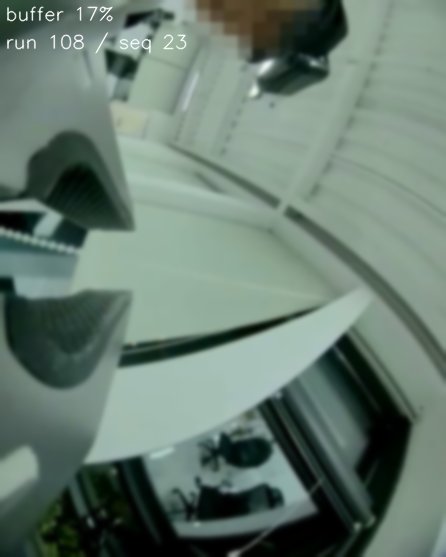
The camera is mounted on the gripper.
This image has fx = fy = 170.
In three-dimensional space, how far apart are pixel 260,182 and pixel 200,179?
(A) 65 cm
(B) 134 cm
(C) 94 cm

C

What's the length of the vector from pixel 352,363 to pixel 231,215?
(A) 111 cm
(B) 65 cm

A

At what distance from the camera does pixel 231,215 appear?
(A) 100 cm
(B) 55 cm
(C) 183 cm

A

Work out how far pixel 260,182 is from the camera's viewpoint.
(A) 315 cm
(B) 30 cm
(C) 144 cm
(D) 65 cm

C

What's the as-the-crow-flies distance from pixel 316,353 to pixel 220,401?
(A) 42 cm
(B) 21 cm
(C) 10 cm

B

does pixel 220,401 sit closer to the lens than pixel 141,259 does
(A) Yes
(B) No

A

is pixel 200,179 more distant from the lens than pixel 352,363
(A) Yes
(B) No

A

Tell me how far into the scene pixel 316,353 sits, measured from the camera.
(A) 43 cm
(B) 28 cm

B

